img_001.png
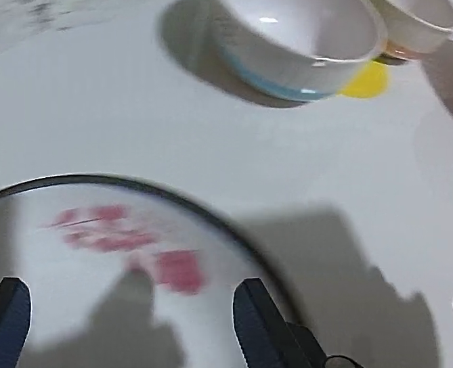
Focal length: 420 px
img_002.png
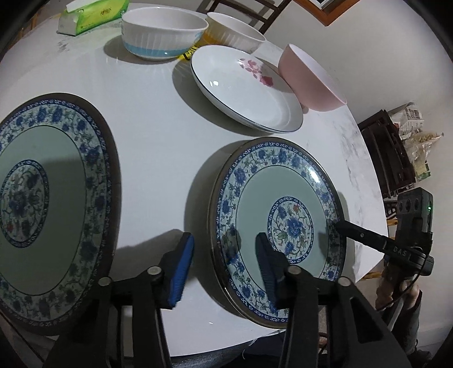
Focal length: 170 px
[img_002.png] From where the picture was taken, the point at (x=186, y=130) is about 15.7 cm away.
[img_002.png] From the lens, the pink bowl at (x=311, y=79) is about 19.5 cm away.
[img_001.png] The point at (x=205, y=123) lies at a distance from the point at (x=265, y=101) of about 4.9 cm.
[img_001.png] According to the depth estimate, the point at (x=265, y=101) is 27.8 cm from the camera.
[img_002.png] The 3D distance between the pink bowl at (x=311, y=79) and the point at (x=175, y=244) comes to 27.4 cm.
